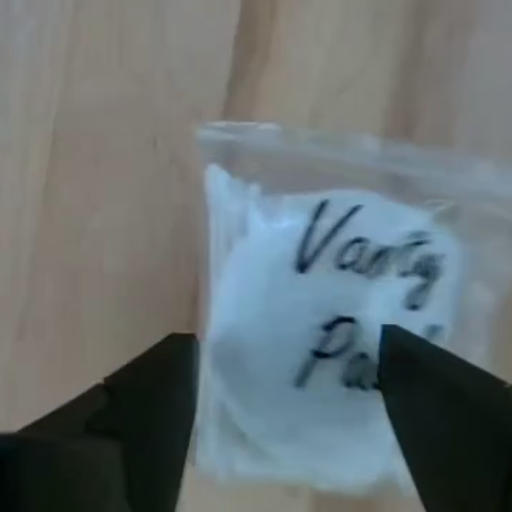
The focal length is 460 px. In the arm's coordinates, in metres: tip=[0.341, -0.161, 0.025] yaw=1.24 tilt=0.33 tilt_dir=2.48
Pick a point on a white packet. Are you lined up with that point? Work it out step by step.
White packet: at (356, 342)
Going straight down, the gripper lands at: (271, 324)
Gap right in the picture ~ 0.024 m
Gap up in the picture ~ -0.005 m
Picture right, in the arm's axes = (cos(yaw), sin(yaw)) = (cos(1.24), sin(1.24)) = (0.325, 0.946)
Picture up, in the arm's axes = (-sin(yaw), cos(yaw)) = (-0.946, 0.325)
Move = gap right * picture right + gap up * picture up = 0.024 * (0.325, 0.946) + (-0.005) * (-0.946, 0.325) = (0.013, 0.021) m
Target = tip + move = (0.341, -0.161) + (0.013, 0.021) = (0.354, -0.140) m
Length of the move = sqrt(0.013**2 + 0.021**2) = 0.025 m
Lined up (within 0.02 m)? 0.025 >= 0.02, so no
